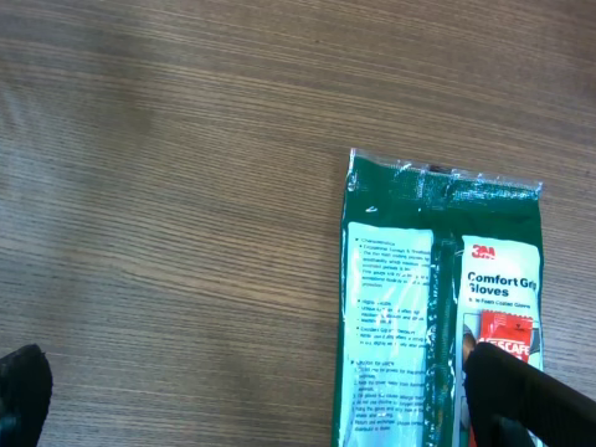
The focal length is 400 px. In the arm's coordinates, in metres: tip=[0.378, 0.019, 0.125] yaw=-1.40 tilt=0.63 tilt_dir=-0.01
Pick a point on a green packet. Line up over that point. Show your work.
Green packet: pixel (442, 250)
Going straight down, the gripper lands at: (227, 323)
Error right in the image ~ 0.126 m
Error up in the image ~ 0.043 m
Image right, in the arm's axes = (cos(yaw), sin(yaw)) = (cos(-1.40), sin(-1.40)) = (0.170, -0.985)
Image up, in the arm's axes = (-sin(yaw), cos(yaw)) = (0.985, 0.170)
Move = error right * image right + error up * image up = 0.126 * (0.170, -0.985) + 0.043 * (0.985, 0.170) = (0.064, -0.117) m
New position = tip + move = (0.378, 0.019) + (0.064, -0.117) = (0.442, -0.098) m
Length of the move = sqrt(0.064**2 + (-0.117)**2) = 0.133 m
Lined up before the move (within 0.02 m)? 0.133 >= 0.02, so no
